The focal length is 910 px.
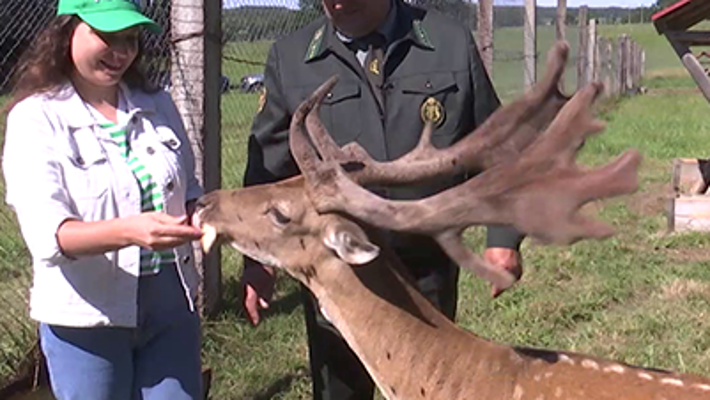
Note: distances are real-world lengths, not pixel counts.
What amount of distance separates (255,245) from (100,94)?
0.85 metres

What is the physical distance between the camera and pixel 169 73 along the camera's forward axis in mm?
6085

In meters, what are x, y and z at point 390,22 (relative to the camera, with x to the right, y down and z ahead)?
(0.16, -0.81, 4.10)

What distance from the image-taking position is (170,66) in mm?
5898

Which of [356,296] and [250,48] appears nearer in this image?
[356,296]

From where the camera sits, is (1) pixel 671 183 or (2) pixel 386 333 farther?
(1) pixel 671 183

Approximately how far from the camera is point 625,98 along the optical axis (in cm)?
2969

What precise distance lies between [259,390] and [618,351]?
8.63ft

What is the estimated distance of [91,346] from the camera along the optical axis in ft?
10.7

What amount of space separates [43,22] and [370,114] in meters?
4.61

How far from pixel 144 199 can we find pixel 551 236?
147 centimetres

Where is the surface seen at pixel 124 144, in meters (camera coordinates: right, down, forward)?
(-0.84, -0.20, 3.31)

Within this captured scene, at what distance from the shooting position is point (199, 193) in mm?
3800

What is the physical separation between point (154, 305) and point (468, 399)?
1212mm

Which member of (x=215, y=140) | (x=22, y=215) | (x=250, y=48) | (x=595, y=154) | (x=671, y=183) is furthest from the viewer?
(x=595, y=154)

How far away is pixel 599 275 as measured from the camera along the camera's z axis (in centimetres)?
849

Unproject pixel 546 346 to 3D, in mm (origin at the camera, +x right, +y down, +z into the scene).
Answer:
(1391, 1062, 6626)

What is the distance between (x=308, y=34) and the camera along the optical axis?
166 inches

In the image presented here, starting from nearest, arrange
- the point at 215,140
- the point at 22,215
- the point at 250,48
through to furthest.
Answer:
1. the point at 22,215
2. the point at 215,140
3. the point at 250,48

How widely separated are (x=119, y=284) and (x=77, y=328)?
8.5 inches

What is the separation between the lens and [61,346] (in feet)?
10.7

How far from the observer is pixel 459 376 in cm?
339

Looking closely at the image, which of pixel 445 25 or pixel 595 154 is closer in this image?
pixel 445 25
